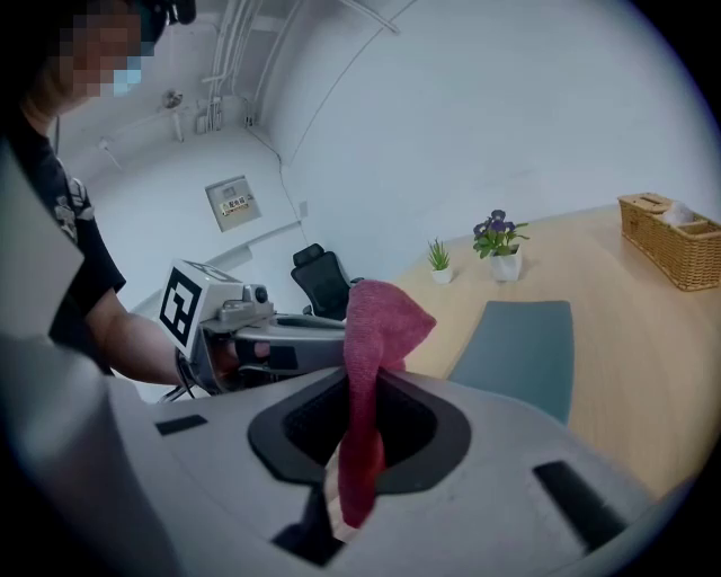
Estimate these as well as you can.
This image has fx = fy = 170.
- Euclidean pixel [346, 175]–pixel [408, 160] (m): 0.6
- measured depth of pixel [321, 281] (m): 1.9
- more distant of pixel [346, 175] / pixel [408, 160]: pixel [346, 175]
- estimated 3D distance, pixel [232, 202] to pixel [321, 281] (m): 1.4
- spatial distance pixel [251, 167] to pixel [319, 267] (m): 1.6
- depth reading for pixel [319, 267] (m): 1.9
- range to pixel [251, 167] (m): 1.6
